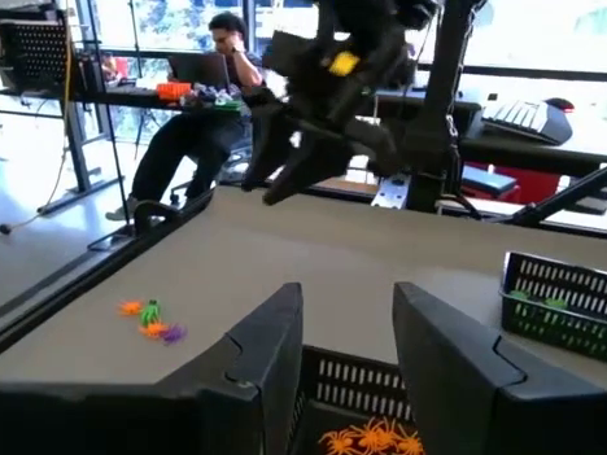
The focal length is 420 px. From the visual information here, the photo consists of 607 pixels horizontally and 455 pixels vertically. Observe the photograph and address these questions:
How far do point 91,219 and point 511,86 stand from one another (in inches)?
119.55

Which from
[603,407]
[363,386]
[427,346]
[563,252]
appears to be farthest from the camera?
[563,252]

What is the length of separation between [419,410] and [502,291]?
0.459 meters

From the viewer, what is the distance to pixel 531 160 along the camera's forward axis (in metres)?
0.974

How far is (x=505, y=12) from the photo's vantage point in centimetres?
292.7

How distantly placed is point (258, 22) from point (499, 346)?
11.887ft

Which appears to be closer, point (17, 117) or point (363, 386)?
point (363, 386)

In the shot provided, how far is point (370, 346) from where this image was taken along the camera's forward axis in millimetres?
454

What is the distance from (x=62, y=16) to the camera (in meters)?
1.947

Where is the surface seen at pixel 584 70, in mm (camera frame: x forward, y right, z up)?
(2897, 1932, 1079)

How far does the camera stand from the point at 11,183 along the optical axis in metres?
3.017

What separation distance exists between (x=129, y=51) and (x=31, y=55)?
1.348 m

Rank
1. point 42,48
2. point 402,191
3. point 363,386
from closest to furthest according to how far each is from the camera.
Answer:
point 363,386 → point 402,191 → point 42,48

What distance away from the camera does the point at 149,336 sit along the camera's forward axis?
1.497ft

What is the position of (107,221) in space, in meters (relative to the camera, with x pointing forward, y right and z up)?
(2.539, -1.199, 0.039)

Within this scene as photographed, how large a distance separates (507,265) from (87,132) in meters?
3.354

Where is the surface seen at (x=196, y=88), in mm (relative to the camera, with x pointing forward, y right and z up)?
(2182, -557, 723)

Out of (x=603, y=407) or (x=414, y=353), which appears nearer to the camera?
(x=603, y=407)

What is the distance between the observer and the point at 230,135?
2490mm

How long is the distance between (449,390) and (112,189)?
3.238 meters

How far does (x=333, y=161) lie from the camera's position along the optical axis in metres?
0.370

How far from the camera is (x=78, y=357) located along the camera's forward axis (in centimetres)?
42.5

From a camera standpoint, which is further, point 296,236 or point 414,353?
point 296,236
